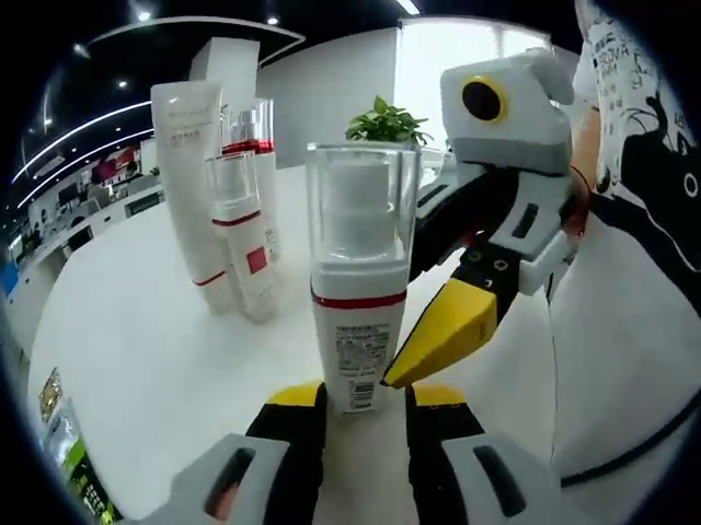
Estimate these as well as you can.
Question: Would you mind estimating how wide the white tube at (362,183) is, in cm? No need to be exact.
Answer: 3

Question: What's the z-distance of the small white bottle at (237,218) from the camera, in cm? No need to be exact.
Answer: 12

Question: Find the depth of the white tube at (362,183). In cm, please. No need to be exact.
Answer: 5

